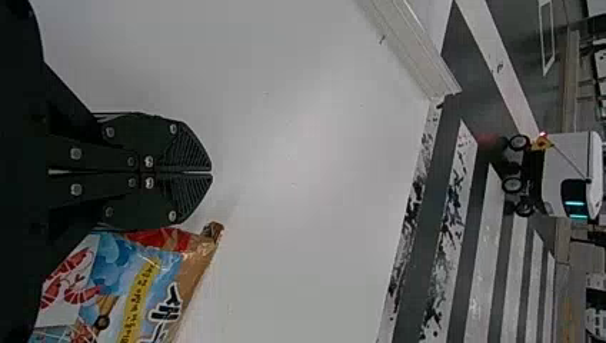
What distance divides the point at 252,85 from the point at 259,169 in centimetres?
7.1

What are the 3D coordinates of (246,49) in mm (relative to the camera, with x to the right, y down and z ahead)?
(-51, -101, 259)

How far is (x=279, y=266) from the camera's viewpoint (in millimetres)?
274

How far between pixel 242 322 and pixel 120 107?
0.595 feet

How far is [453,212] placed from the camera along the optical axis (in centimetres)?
232.7

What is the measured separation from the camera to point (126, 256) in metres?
0.14

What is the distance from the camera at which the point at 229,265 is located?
241mm

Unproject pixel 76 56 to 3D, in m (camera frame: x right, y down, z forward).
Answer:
(-0.135, -0.067, 0.180)

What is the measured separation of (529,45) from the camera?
4089 mm

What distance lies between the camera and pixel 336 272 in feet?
1.06

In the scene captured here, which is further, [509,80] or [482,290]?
[509,80]

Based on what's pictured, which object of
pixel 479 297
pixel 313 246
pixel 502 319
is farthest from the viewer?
pixel 502 319

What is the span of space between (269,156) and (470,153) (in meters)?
2.72

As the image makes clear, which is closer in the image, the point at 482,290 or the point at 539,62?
the point at 482,290

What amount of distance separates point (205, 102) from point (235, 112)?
0.03 metres

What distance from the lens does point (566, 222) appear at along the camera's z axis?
515.2 cm

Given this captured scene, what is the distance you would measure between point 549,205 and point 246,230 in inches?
141.82

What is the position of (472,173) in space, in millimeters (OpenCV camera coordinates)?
(1384, 30, 2600)

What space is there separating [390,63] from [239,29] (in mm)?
226

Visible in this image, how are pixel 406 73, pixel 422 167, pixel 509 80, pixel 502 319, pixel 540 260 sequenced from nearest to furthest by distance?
1. pixel 406 73
2. pixel 422 167
3. pixel 502 319
4. pixel 509 80
5. pixel 540 260

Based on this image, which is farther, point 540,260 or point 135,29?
point 540,260

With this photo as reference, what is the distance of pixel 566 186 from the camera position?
2.79m

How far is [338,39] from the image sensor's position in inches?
13.29
